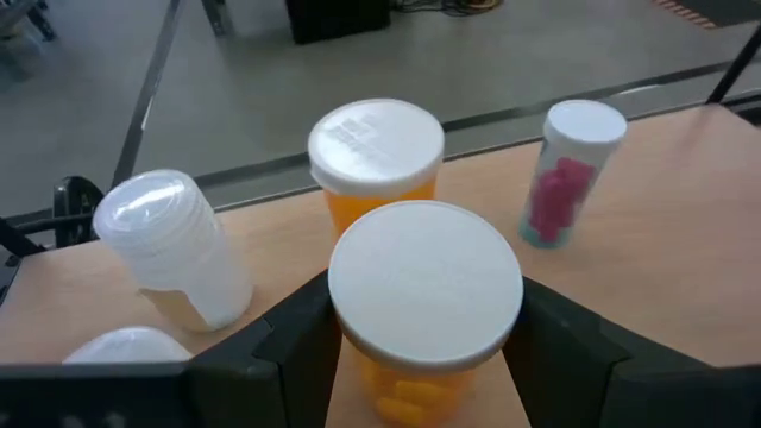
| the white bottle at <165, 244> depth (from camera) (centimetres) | 12.0 |
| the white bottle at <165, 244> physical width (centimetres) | 3.5 |
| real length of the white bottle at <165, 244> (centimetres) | 6.7 |
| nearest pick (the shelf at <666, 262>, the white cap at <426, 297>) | white cap |
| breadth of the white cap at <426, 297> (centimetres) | 4.4 |
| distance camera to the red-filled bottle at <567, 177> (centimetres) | 14.2 |
